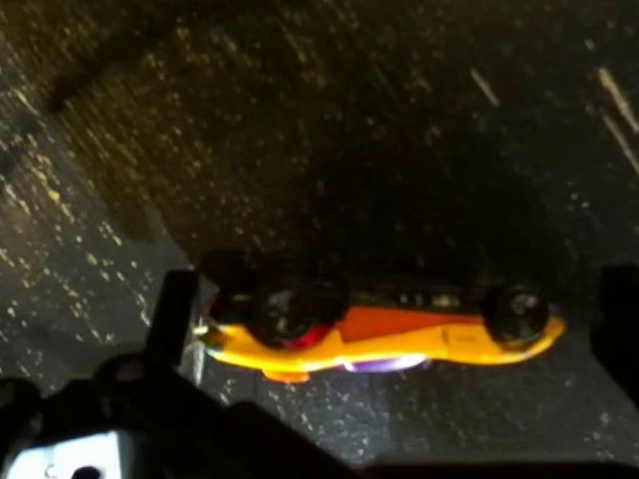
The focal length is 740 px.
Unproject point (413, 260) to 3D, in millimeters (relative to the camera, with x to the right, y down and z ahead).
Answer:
(21, 5, 169)

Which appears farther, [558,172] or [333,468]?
[558,172]

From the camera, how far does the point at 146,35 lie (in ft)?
0.51

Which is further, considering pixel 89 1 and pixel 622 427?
pixel 622 427

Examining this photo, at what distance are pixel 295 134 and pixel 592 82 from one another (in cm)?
6.7

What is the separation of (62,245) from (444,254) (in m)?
0.09

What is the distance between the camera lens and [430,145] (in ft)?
0.54

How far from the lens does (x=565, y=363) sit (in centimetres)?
17.7

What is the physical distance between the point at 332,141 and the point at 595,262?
0.07m

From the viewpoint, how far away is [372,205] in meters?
0.17

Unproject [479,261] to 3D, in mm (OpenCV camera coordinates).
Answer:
(36, 5, 171)

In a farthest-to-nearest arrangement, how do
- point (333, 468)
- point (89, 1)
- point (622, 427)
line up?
1. point (622, 427)
2. point (89, 1)
3. point (333, 468)

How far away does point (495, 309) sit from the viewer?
5.72 inches

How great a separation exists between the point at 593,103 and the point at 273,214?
0.07 metres

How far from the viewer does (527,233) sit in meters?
0.17

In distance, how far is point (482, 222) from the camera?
0.17m

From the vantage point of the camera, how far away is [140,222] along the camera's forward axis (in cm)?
16.3
